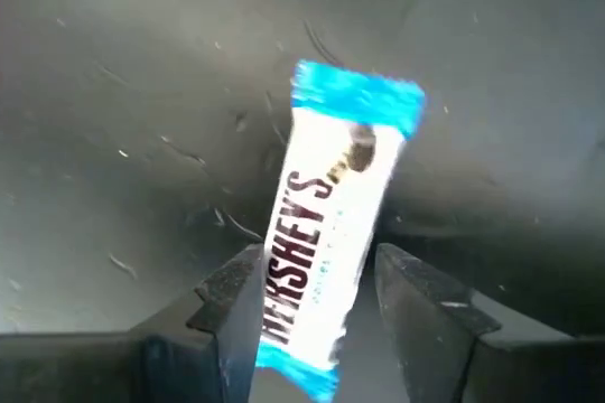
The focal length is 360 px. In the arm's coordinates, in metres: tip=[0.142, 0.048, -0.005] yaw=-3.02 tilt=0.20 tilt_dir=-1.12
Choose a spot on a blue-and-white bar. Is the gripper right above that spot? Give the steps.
Blue-and-white bar: at (329, 224)
Going straight down, the gripper lands at: (325, 260)
Error right in the picture ~ 0.002 m
Error up in the picture ~ 0.013 m
Picture right, in the arm's axes = (cos(yaw), sin(yaw)) = (cos(-3.02), sin(-3.02)) = (-0.993, -0.121)
Picture up, in the arm's axes = (-sin(yaw), cos(yaw)) = (0.121, -0.993)
Move = error right * picture right + error up * picture up = 0.002 * (-0.993, -0.121) + 0.013 * (0.121, -0.993) = (0.000, -0.013) m
Goal = tip + move = (0.142, 0.048) + (0.000, -0.013) = (0.142, 0.035) m
Length of the move = sqrt(0.000**2 + (-0.013)**2) = 0.013 m
Lined up (within 0.02 m)? 0.013 < 0.02, so yes
